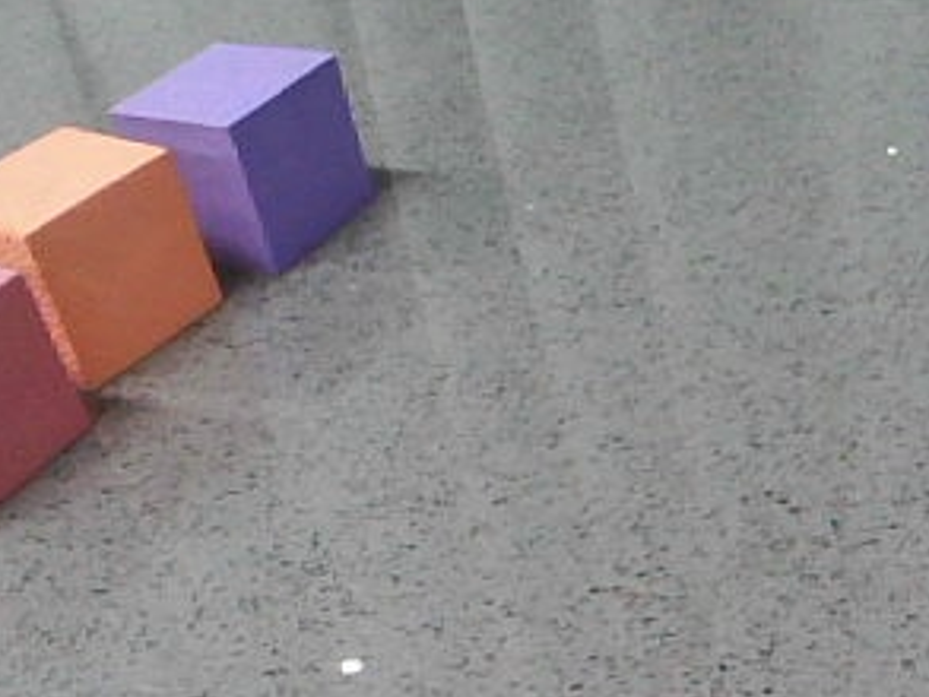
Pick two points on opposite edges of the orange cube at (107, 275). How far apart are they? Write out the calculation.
Actual size: about 8.1 cm
Endpoints: (23, 149), (155, 347)
Size in pixels = sqrt((155 - 23)^2 + (347 - 149)^2) = 238 px
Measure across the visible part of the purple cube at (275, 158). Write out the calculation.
Actual size: about 8.1 cm
Endpoints: (198, 56), (332, 233)
Size in pixels = sqrt((332 - 198)^2 + (233 - 56)^2) = 222 px
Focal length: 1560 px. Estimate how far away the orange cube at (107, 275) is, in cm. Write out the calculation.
Distance from the camera = focal length * actual size / size in pixels = 1560 * 8.1 / 238 = 53.1 cm
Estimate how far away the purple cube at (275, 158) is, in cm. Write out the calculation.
Distance from the camera = focal length * actual size / size in pixels = 1560 * 8.1 / 222 = 56.9 cm
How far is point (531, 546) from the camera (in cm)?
42.1
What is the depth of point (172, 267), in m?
0.537
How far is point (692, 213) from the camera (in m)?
0.552
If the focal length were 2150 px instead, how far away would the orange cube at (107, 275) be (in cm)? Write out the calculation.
Distance from the camera = focal length * actual size / size in pixels = 2150 * 8.1 / 238 = 73.2 cm
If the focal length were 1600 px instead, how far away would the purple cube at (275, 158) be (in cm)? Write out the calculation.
Distance from the camera = focal length * actual size / size in pixels = 1600 * 8.1 / 222 = 58.4 cm
